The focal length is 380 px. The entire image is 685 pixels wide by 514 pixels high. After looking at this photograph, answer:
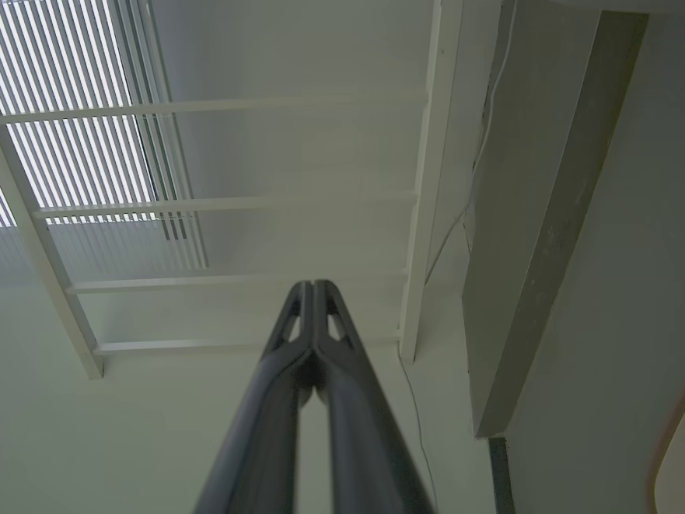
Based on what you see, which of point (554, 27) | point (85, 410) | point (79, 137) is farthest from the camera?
point (85, 410)

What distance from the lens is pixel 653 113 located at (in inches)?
20.47

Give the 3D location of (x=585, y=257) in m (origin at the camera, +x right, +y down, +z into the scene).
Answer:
(0.392, 0.001, 0.655)

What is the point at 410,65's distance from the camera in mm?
831

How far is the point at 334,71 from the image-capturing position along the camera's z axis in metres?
0.812

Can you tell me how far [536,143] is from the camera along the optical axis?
2.170 feet

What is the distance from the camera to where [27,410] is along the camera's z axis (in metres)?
0.936

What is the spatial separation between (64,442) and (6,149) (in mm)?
754

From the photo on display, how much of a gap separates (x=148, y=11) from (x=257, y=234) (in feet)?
1.719

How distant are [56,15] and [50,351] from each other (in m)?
0.851

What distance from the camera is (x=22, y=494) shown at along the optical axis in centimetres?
87.1

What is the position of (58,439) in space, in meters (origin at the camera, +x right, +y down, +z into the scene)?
(-0.757, 0.491, 0.924)

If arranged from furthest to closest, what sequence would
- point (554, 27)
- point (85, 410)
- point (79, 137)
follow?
point (85, 410)
point (79, 137)
point (554, 27)

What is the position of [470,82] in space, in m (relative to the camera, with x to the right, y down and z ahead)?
(0.271, -0.372, 0.847)

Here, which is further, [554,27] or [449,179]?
[449,179]

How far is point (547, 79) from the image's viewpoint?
610 mm

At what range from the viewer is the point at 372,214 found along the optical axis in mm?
1013

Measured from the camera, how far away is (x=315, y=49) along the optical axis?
78.0 cm

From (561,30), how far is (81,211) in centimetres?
96.1

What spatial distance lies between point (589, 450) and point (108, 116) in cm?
106.5

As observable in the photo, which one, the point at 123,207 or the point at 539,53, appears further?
the point at 123,207

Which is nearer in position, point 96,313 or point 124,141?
point 124,141

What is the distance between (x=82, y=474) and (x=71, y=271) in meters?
0.533
